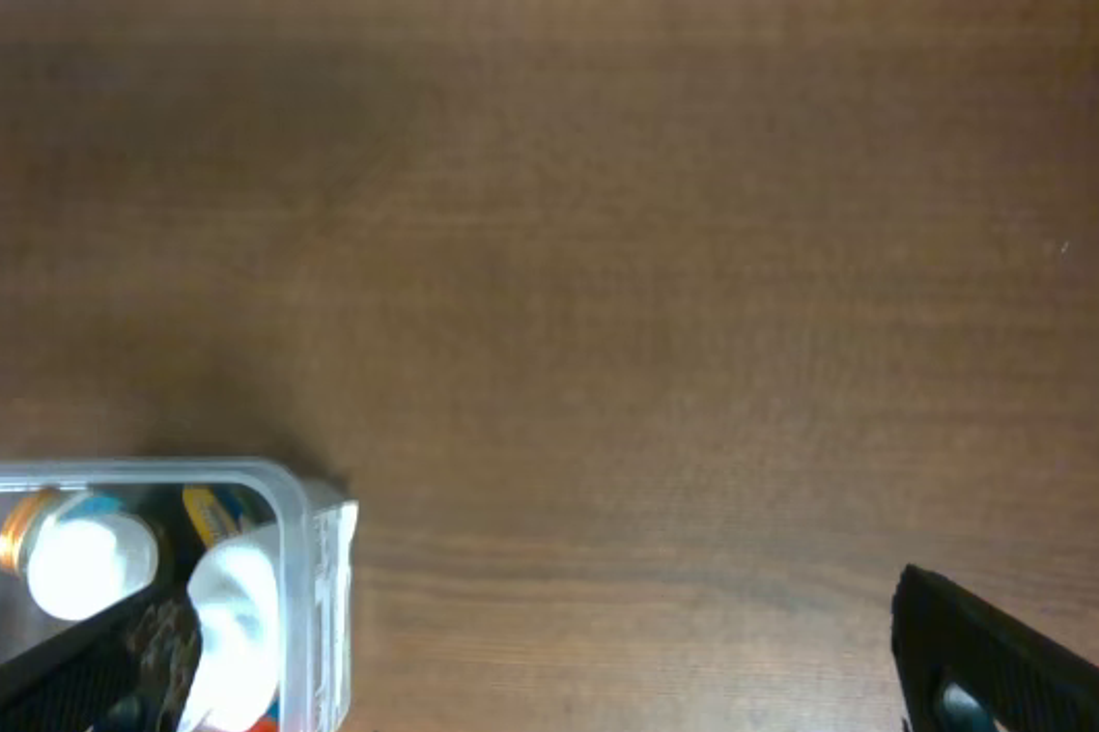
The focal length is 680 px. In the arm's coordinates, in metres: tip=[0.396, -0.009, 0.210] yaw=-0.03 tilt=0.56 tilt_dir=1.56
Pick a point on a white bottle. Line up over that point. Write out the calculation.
White bottle: pixel (231, 583)
Spot straight below the gripper: (524, 510)
Gap right in the picture ≈ -0.094 m
Gap up in the picture ≈ -0.017 m
Picture right, in the arm's axes = (cos(yaw), sin(yaw)) = (cos(-0.03), sin(-0.03)) = (1.000, -0.030)
Picture up, in the arm's axes = (-sin(yaw), cos(yaw)) = (0.030, 1.000)
Move = gap right * picture right + gap up * picture up = -0.094 * (1.000, -0.030) + (-0.017) * (0.030, 1.000) = (-0.095, -0.014) m
Target = tip + move = (0.396, -0.009) + (-0.095, -0.014) = (0.301, -0.023) m
Distance to move = sqrt((-0.095)^2 + (-0.014)^2) = 0.096 m
Already lined up (within 0.02 m)? 0.096 >= 0.02, so no
